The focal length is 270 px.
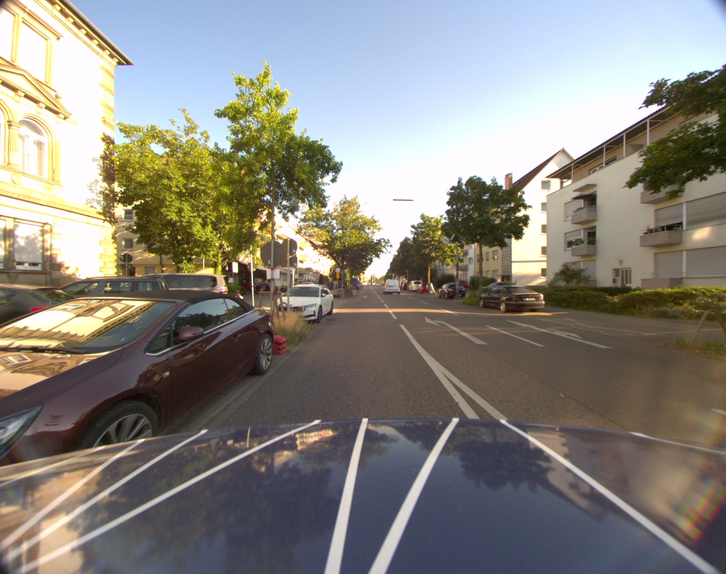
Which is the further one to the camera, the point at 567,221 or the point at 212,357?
the point at 567,221

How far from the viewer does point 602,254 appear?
2112 cm

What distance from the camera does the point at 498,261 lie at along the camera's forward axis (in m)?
36.8

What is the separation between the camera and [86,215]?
40.0ft

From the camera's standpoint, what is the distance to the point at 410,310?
1472 centimetres

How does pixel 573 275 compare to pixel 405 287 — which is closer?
pixel 573 275

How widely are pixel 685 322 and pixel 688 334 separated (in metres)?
3.47

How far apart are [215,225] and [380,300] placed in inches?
534

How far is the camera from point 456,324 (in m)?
10.2

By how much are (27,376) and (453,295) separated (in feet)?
79.8

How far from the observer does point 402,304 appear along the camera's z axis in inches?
720

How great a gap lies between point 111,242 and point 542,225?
40516 mm

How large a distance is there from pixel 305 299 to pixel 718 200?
2214 centimetres

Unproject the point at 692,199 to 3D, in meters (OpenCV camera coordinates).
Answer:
(18.95, -5.00, 15.19)

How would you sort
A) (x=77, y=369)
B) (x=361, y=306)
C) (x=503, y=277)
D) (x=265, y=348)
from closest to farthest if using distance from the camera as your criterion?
(x=77, y=369) < (x=265, y=348) < (x=361, y=306) < (x=503, y=277)

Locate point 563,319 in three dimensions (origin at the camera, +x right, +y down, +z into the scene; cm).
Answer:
(898, 146, 1192)

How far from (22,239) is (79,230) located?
1.95 metres

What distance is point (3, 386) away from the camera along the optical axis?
72.0 inches

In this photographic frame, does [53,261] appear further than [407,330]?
Yes

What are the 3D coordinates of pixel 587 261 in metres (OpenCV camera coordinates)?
(19.22, -2.18, 22.76)

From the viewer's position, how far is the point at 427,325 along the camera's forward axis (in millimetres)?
9892

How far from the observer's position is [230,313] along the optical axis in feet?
12.8

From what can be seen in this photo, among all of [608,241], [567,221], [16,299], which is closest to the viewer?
[16,299]
